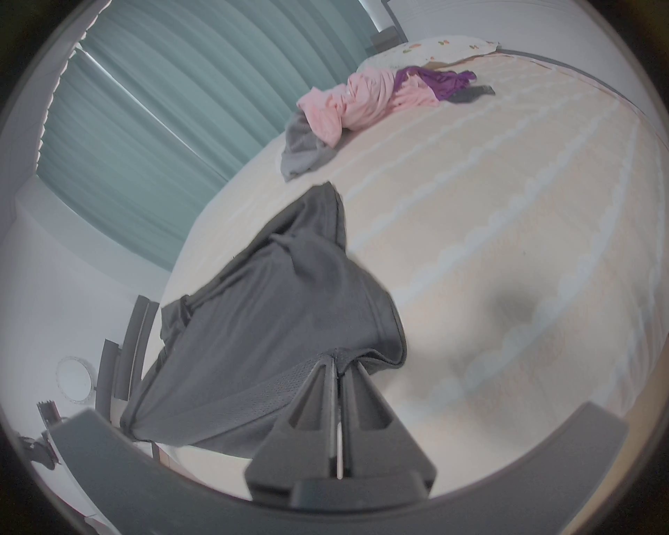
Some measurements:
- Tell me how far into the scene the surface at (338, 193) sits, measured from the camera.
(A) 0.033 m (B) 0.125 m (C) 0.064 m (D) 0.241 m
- D
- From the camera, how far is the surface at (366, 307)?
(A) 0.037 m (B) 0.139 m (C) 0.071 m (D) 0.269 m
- B
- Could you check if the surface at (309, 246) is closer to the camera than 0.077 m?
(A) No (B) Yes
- A
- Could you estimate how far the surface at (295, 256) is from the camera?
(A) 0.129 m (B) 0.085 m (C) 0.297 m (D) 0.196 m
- D
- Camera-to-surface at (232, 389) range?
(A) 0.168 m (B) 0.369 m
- A
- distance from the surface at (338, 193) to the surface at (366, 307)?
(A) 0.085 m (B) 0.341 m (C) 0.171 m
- C
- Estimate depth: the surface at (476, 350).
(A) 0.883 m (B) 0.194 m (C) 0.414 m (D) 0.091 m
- D
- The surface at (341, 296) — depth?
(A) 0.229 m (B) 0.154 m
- B
